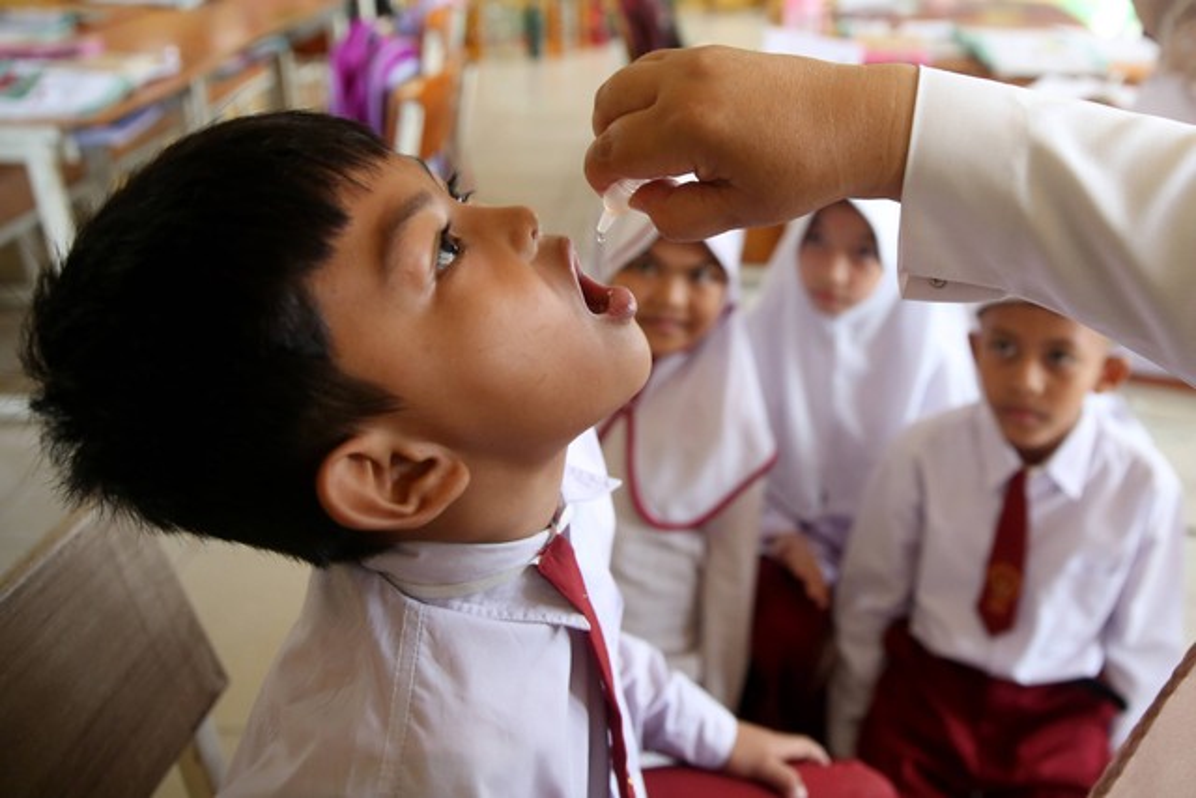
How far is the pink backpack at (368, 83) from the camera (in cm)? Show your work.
Opposite edges: (393, 33), (353, 120)
Real size ≈ 24.5 cm
Size in the image = sqrt((393 - 353)^2 + (120 - 33)^2) = 96 px
Focal length ≈ 950 px
Depth = focal length * real size / size in the image = 950 * 24.5 / 96 = 242.4 cm
